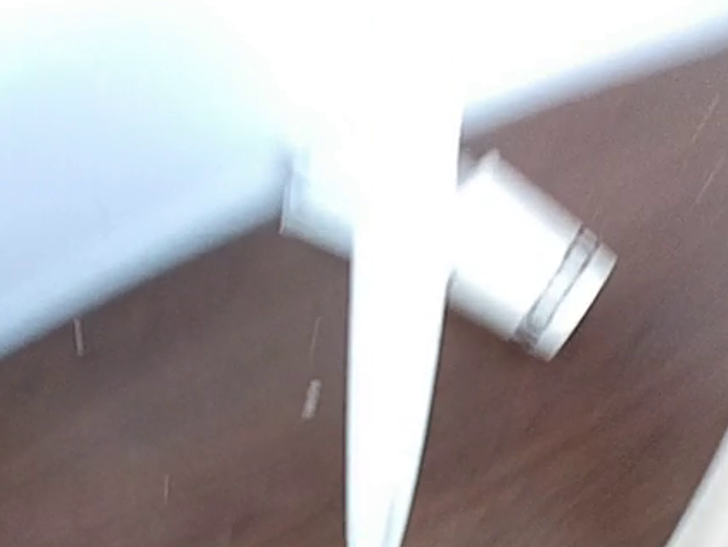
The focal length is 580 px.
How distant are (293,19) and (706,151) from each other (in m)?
0.449

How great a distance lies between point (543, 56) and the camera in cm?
55.7

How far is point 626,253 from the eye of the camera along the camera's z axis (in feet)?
1.596

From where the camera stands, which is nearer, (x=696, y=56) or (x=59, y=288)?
(x=59, y=288)

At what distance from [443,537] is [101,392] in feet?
0.985

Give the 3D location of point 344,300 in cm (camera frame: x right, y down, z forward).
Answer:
(-1.6, 2.2, 47.8)

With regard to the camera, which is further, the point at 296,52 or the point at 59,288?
the point at 59,288

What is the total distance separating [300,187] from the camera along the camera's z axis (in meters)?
0.512

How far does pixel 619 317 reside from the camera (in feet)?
1.486

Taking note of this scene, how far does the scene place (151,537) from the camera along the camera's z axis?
14.96 inches

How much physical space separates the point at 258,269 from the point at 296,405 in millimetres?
132

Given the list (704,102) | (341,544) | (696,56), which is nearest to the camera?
(341,544)

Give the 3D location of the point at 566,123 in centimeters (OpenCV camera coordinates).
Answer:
(21.2, -16.1, 57.8)

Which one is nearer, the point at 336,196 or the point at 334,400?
the point at 334,400

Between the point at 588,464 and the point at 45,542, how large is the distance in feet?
1.400

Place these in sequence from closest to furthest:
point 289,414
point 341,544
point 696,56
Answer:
1. point 341,544
2. point 289,414
3. point 696,56

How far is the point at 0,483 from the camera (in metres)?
0.406

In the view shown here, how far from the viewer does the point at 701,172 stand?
1.757ft

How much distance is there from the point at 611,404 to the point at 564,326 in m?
0.085

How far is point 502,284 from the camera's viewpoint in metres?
0.396

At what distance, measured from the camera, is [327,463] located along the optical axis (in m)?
0.407

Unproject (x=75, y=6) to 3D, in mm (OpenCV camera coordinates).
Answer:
(-184, -177, 321)

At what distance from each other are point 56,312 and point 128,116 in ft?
0.689
